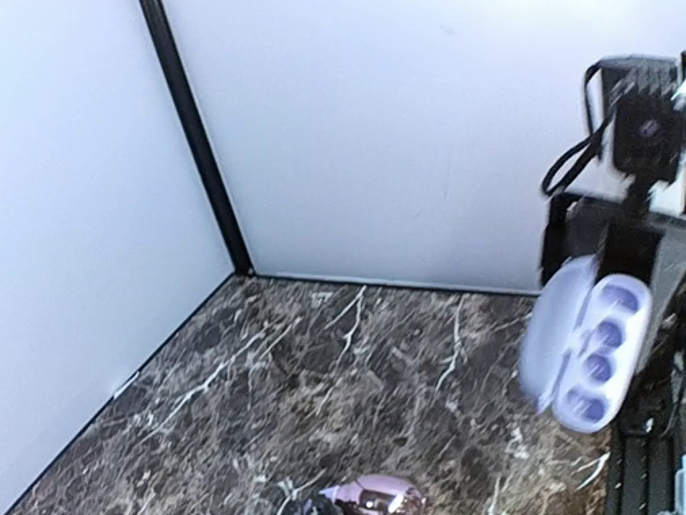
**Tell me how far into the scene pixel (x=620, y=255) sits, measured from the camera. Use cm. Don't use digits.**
Twenty-two centimetres.

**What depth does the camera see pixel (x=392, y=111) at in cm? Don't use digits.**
Seventy centimetres.

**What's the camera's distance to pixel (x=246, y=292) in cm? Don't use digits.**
Eighty-seven centimetres.

